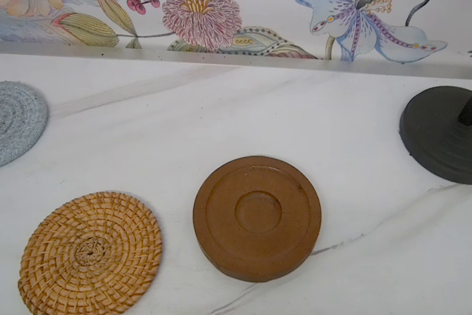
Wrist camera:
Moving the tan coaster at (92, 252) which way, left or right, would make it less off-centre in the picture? right
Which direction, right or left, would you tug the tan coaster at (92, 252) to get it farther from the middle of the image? left
